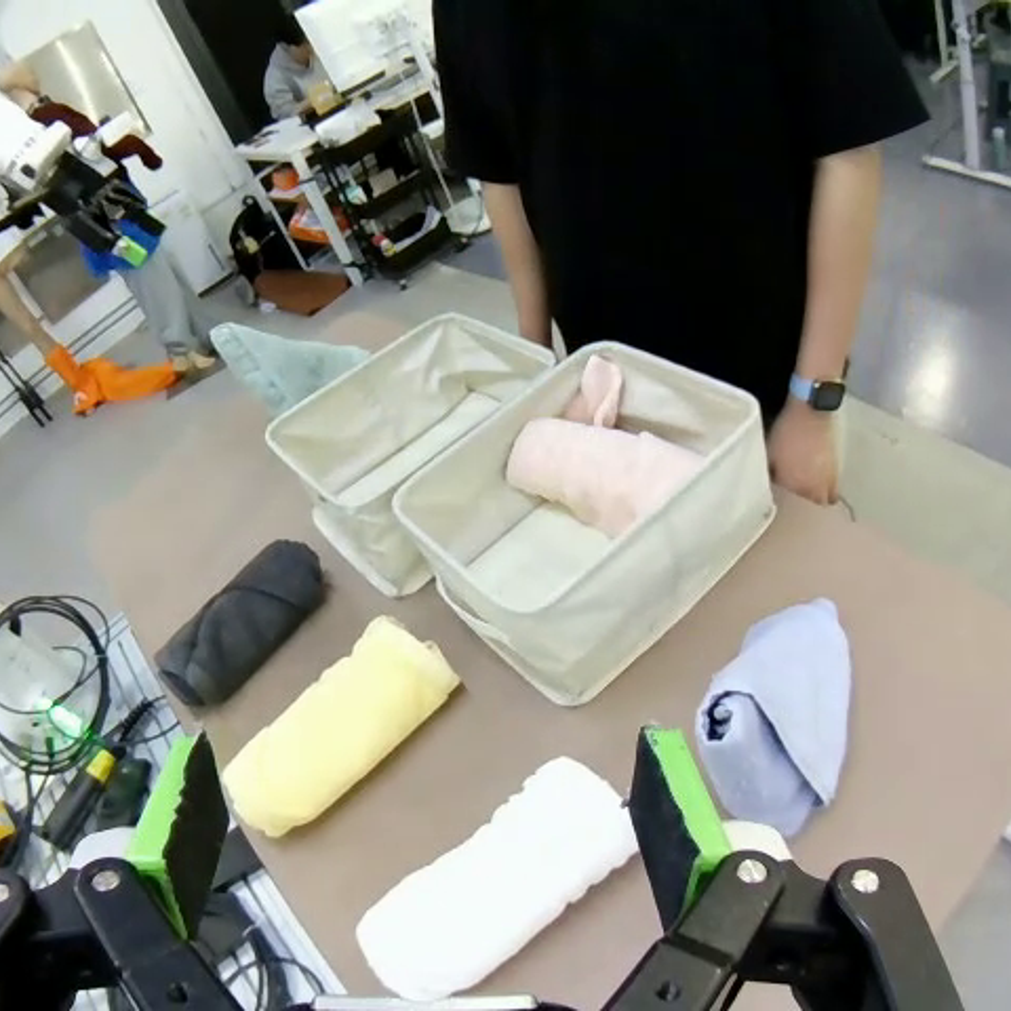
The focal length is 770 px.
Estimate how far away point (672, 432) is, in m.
0.72
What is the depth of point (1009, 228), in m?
2.08
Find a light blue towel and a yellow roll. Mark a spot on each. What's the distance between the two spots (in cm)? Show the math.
Light blue towel: at (767, 746), depth ≈ 42.2 cm
Yellow roll: at (371, 700), depth ≈ 63.3 cm
Difference in the image plane ≈ 25.6 cm
Depth difference = 63.3 - 42.2 = 21.1 cm
Total distance = √(difference in the image plane² + depth difference²) = √(25.6² + 21.1²) = 33.2 cm
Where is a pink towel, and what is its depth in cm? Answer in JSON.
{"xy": [609, 474], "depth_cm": 62.1}
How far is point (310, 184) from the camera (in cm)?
304.0
